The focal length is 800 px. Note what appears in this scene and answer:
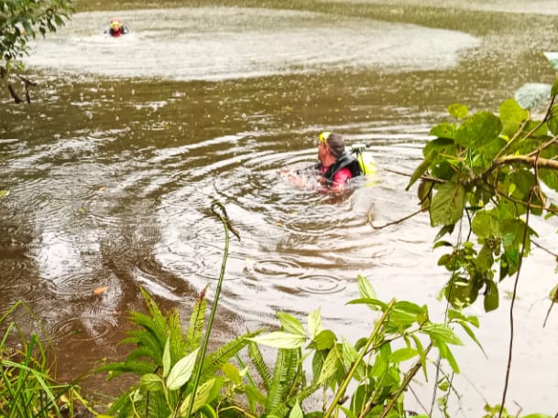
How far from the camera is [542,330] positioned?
4.98 m

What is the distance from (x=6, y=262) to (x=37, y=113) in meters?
4.56

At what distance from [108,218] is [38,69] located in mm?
6270

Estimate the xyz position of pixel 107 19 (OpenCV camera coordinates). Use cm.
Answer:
(-361, -397, 1679)

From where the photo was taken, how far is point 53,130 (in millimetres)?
9159

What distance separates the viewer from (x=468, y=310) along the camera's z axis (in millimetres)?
5089

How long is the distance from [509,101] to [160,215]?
497 cm

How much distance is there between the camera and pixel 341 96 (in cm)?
1116

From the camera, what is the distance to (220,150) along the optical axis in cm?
864

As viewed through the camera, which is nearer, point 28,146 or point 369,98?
point 28,146

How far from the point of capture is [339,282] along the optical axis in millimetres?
5690

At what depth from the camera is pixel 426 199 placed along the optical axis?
2.22 m

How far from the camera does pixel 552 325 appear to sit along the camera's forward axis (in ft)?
16.6

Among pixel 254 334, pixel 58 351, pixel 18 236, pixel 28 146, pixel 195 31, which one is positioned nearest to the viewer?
pixel 254 334

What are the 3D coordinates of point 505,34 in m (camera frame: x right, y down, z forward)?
(4.17, -3.23, 15.66)

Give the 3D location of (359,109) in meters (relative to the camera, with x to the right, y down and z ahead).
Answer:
(1.01, -1.27, 10.52)

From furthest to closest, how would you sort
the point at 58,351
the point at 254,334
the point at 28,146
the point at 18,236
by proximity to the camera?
the point at 28,146 > the point at 18,236 > the point at 58,351 > the point at 254,334

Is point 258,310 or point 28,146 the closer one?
point 258,310

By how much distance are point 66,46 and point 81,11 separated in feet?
13.8

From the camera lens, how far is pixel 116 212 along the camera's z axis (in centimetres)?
677

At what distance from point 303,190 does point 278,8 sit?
41.1 ft

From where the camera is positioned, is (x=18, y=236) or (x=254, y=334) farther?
(x=18, y=236)

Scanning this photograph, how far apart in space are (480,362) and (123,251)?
2754mm
